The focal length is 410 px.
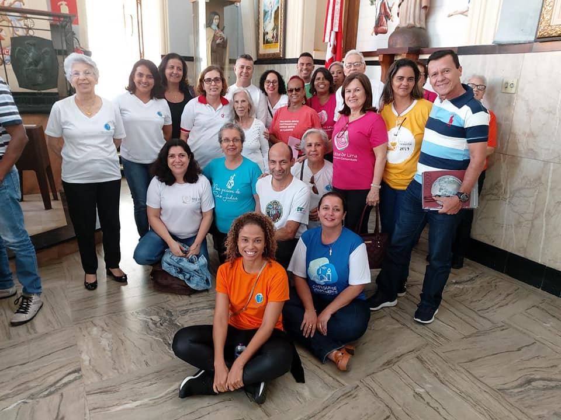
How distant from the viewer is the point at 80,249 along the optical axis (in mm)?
2592

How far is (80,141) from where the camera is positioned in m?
2.31

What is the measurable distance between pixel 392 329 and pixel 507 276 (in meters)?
1.31

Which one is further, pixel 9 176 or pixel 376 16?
pixel 376 16

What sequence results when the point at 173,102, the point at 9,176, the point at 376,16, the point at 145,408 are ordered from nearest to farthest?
the point at 145,408
the point at 9,176
the point at 173,102
the point at 376,16

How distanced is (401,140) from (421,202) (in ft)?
1.19

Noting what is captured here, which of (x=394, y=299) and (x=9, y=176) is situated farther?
(x=394, y=299)

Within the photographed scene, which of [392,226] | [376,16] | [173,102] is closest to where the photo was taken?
[392,226]

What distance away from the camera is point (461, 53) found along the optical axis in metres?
3.22

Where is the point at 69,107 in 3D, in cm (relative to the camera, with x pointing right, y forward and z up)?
(-118, 230, 58)

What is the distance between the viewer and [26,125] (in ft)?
9.71

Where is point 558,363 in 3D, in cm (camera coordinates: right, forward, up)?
(141, 208, -78)

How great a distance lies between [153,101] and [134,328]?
57.7 inches

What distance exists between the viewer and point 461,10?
365cm

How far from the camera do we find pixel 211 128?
293cm

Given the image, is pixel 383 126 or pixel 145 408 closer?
pixel 145 408

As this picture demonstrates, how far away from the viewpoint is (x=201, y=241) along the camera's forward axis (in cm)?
272

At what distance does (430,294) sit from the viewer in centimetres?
235

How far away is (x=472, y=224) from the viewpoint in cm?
331

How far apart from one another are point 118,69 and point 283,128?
4.05m

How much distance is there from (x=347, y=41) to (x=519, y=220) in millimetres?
3076

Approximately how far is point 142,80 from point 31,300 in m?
1.49

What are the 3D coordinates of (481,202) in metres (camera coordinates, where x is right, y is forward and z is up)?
(1.58, 3.22, 0.06)
